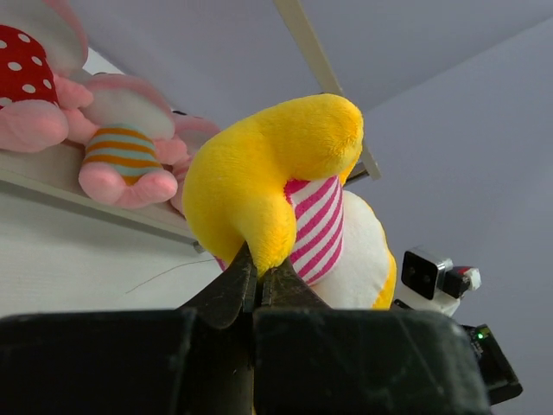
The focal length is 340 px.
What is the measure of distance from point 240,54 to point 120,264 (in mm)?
485

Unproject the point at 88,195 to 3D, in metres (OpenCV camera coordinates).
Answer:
(-0.189, -0.016, 0.333)

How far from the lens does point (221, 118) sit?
2.795ft

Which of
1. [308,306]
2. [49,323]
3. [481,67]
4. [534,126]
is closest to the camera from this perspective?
[49,323]

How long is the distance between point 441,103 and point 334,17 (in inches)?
15.40

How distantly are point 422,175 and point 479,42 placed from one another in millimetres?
352

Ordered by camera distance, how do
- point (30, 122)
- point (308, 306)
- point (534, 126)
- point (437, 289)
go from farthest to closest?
point (534, 126), point (437, 289), point (30, 122), point (308, 306)

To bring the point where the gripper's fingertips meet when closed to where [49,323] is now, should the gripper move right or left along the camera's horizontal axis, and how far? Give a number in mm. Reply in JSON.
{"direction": "left", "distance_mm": 17}

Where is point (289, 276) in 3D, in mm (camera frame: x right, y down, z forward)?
(3, 19, 102)

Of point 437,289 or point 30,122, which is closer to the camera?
point 30,122

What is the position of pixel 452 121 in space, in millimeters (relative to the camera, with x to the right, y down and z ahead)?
(440, -231, 852)

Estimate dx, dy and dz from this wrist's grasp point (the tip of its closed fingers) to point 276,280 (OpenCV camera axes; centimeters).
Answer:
(0.5, 0.4, -5.1)

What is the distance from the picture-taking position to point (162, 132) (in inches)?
15.82

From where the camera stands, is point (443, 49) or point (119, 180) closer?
point (119, 180)

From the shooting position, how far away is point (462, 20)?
75.1 centimetres

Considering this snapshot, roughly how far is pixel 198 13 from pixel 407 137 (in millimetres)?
591

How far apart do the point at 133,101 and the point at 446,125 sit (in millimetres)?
769

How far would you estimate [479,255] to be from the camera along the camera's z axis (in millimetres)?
749

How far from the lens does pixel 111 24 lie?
1.870 ft

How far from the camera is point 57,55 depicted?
302 millimetres

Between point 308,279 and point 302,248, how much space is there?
0.020 meters

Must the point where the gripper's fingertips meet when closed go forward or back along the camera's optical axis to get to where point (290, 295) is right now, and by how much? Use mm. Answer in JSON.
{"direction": "back", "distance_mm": 63}

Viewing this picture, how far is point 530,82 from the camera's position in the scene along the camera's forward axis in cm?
79.2

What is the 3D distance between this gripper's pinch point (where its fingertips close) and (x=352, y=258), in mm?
62

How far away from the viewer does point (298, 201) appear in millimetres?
142

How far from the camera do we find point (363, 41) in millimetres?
739

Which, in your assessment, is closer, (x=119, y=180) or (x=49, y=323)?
(x=49, y=323)
